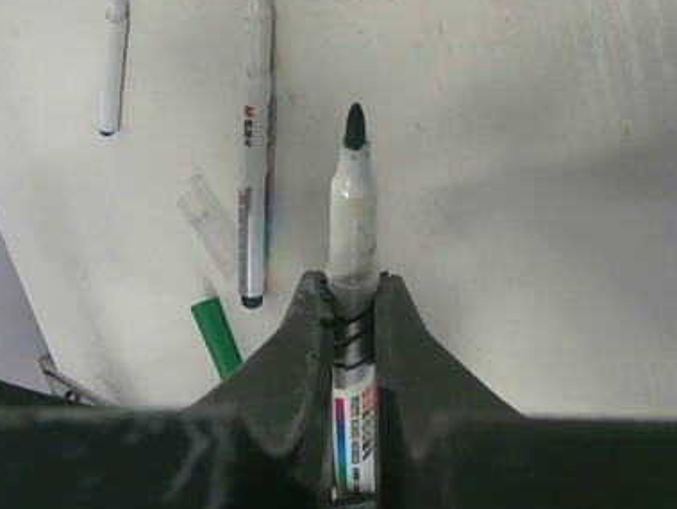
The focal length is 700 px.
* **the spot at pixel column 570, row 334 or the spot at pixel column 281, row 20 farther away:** The spot at pixel column 281, row 20.
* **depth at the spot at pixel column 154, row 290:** 38.3 centimeters.
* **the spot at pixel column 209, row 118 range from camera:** 26.0 centimeters.
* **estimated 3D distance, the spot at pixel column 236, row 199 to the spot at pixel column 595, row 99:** 16.1 centimeters.
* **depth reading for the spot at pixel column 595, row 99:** 13.4 centimeters.
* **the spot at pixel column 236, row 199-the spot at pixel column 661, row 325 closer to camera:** The spot at pixel column 661, row 325.
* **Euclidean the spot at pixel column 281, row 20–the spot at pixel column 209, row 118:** 6.7 centimeters.
